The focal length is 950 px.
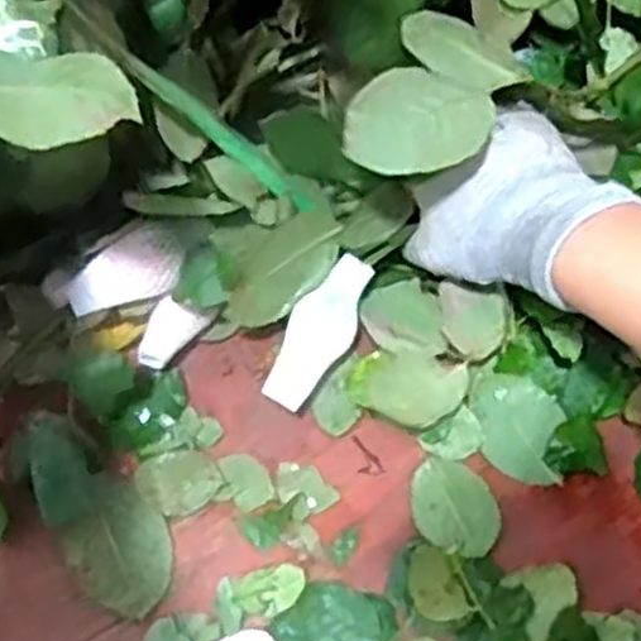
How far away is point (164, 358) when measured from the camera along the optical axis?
48.4cm

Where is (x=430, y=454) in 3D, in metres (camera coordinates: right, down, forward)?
(0.056, 0.068, 0.484)

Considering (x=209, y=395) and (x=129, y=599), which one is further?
(x=209, y=395)

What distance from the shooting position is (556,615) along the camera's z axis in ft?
1.447

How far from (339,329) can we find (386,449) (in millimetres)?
67

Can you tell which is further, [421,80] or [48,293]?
[48,293]

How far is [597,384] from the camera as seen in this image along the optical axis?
1.599 ft

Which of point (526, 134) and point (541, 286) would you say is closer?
point (541, 286)

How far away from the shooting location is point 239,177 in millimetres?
460

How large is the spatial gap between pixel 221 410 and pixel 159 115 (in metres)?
0.153

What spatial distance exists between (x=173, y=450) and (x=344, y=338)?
0.348ft

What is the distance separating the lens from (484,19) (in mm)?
510

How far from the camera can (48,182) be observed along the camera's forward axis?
46.4 centimetres

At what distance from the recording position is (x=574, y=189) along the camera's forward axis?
1.389 feet

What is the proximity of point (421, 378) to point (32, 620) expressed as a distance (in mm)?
225

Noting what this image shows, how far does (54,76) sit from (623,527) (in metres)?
0.340

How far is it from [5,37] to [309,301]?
0.199 m

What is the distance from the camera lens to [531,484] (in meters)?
0.480

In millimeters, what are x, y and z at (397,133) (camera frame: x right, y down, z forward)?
(33, -80, 410)

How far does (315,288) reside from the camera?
47.9 cm

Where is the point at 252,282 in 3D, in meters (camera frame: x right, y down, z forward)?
(-0.034, -0.019, 0.472)
